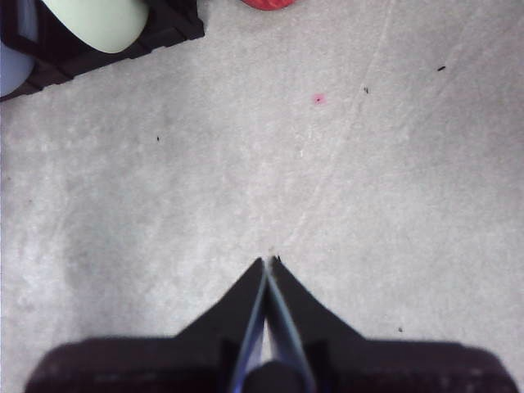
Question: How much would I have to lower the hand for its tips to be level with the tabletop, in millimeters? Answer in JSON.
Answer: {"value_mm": 163}

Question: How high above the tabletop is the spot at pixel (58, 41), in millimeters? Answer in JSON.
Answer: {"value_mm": 23}

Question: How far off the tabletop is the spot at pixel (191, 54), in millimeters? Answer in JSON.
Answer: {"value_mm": 0}

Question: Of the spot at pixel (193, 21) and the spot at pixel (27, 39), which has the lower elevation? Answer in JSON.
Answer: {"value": "spot at pixel (193, 21)"}

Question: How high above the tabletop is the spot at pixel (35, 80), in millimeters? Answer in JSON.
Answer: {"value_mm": 15}

